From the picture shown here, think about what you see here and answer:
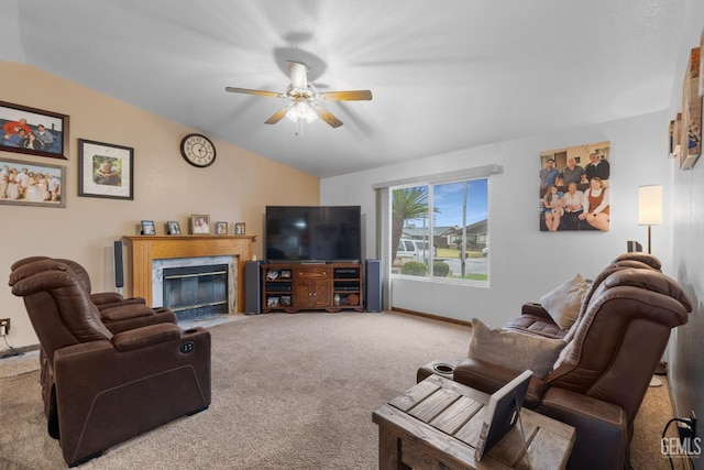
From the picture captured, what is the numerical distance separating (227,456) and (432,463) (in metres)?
1.31

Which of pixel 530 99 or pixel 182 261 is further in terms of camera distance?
pixel 182 261

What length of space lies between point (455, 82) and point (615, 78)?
1.23m

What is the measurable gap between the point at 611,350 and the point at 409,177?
12.3 feet

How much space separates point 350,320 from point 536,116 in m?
3.37

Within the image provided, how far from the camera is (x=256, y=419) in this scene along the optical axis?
6.83 feet

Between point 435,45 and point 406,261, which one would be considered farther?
point 406,261

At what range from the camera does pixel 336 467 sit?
1661mm

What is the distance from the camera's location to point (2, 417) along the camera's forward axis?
2084 millimetres

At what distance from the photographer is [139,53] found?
9.59ft

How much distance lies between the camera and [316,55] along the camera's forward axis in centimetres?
266

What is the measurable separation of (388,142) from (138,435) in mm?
3865

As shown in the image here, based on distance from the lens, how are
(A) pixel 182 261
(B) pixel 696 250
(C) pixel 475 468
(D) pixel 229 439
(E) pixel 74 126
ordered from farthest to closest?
(A) pixel 182 261 → (E) pixel 74 126 → (D) pixel 229 439 → (B) pixel 696 250 → (C) pixel 475 468

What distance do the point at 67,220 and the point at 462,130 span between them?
15.3 ft

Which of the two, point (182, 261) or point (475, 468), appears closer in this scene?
point (475, 468)

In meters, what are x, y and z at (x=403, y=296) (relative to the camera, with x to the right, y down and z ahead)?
(0.82, 0.98, 4.95)

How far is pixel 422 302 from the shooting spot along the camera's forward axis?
15.4ft

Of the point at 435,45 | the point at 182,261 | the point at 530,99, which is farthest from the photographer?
the point at 182,261

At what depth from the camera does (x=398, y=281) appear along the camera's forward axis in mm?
5027

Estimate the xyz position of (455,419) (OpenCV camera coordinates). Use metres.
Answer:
(0.38, 0.67, 1.12)

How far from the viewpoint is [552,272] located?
3.45 meters

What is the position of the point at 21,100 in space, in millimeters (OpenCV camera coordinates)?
(-3481, -1413, 3266)

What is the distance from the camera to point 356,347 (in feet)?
11.1
